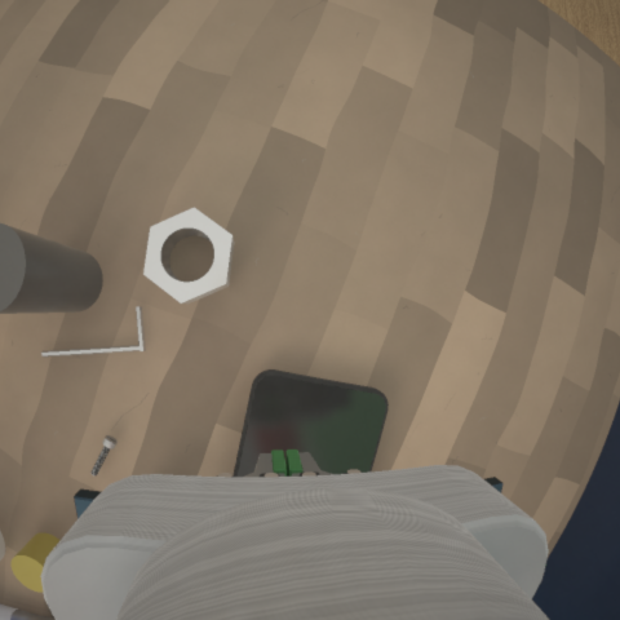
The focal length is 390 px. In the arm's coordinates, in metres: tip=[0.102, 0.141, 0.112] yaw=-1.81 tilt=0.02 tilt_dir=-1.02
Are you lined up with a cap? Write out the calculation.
Cap: pixel (34, 559)
Where the gripper would land: (278, 433)
Gap right in the image ≈ -0.138 m
Gap up in the image ≈ -0.080 m
Image right, in the arm's axes = (cos(yaw), sin(yaw)) = (cos(-1.81), sin(-1.81)) = (-0.237, -0.972)
Image up, in the arm's axes = (-sin(yaw), cos(yaw)) = (0.972, -0.237)
Move = gap right · image right + gap up · image up = -0.138 · (-0.237, -0.972) + (-0.080) · (0.972, -0.237) = (-0.045, 0.153) m
New position = tip + move = (0.102, 0.141) + (-0.045, 0.153) = (0.057, 0.294) m
Length of the move = √((-0.045)² + 0.153²) = 0.159 m
Lined up (within 0.02 m)? 0.159 ≥ 0.02, so no
